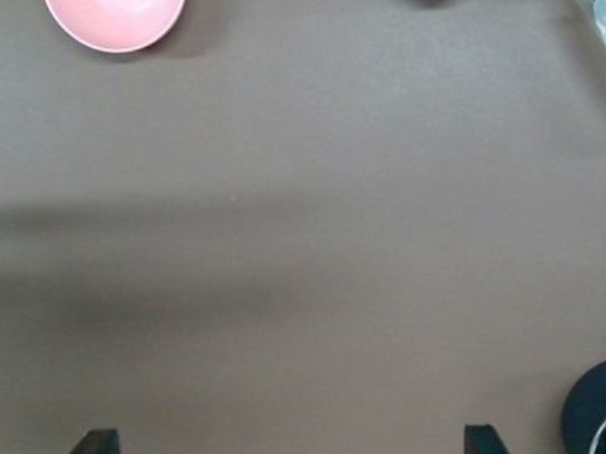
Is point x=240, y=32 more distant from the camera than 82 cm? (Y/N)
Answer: N
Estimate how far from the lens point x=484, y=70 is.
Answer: 57 cm
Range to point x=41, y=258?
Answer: 64 cm
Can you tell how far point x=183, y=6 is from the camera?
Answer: 58 cm
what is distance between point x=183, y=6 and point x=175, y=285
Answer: 29 cm
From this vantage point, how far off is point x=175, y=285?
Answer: 64 cm
